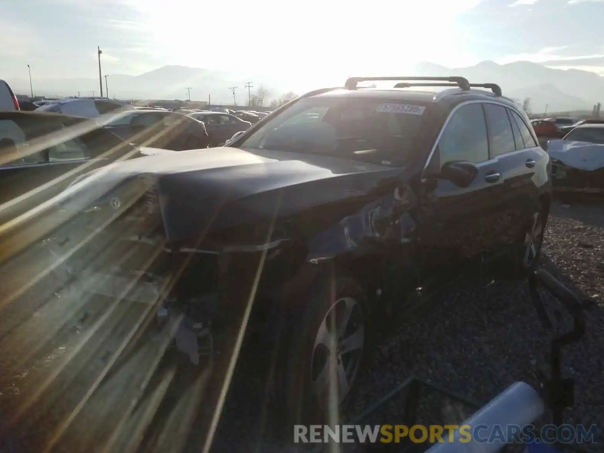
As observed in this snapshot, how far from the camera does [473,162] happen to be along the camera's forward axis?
3.91 metres

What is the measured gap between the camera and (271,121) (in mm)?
4467

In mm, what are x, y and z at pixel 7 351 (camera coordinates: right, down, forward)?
(-2024, 858, 3495)

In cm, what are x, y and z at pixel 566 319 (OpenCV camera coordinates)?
(234, 82, 450)

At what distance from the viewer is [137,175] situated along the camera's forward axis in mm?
2660

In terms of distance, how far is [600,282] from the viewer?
5.42 m

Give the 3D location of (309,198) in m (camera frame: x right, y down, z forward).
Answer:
(0.04, -0.15, 2.67)

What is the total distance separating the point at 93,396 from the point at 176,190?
53.2 inches

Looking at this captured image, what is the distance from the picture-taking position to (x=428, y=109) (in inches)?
142

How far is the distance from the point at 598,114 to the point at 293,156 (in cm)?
6955

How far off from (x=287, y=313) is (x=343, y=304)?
422 millimetres

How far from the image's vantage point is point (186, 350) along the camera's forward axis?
2.35 meters

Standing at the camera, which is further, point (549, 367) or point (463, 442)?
point (549, 367)

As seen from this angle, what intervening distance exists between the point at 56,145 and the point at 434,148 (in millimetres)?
3412

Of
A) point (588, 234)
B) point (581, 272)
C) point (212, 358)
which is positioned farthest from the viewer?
point (588, 234)

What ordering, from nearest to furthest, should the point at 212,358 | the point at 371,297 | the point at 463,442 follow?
the point at 463,442 → the point at 212,358 → the point at 371,297

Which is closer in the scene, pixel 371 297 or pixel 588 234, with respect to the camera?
pixel 371 297

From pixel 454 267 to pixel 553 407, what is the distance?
70.5 inches

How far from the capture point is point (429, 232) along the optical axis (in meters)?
3.39

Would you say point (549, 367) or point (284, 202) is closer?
point (284, 202)

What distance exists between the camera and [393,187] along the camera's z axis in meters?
3.13

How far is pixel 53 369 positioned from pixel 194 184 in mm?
1682

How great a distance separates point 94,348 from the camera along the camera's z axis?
2647 millimetres
